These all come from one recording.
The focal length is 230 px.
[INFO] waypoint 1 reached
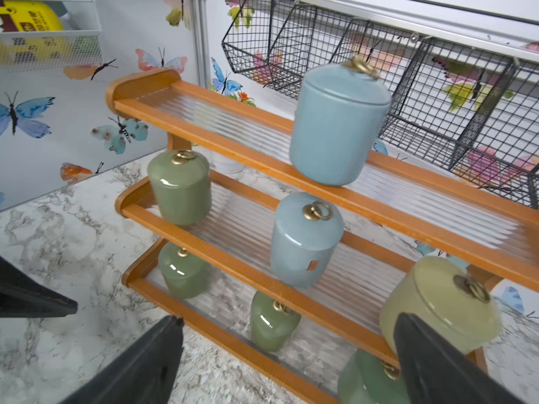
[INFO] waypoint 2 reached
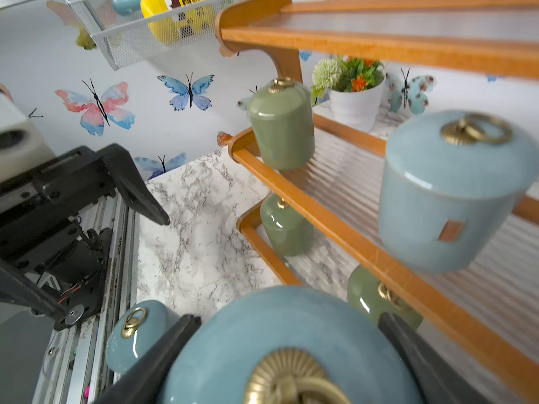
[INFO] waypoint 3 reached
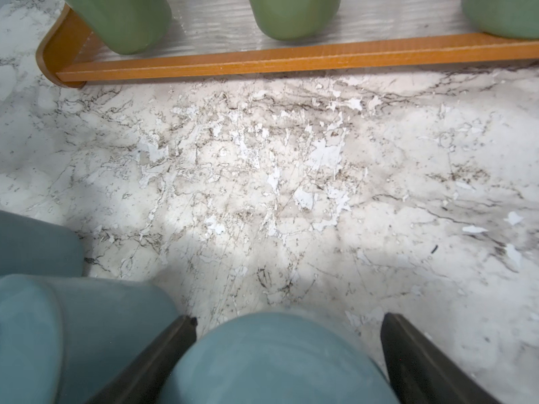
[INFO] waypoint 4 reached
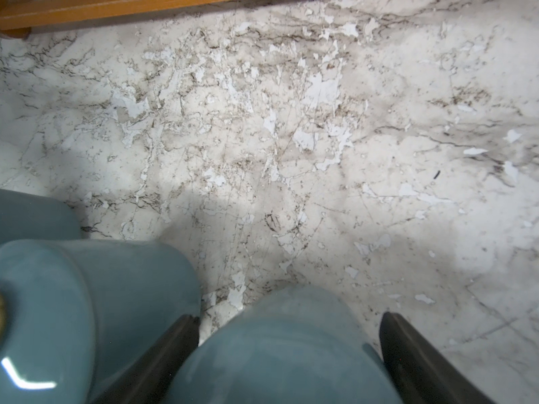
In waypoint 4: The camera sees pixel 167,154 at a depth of 174 mm.
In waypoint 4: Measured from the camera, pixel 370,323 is 125 mm away.
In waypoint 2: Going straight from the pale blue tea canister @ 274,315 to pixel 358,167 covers 234 mm.
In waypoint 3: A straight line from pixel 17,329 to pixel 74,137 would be 227 mm long.
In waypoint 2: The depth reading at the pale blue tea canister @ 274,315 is 69 mm.
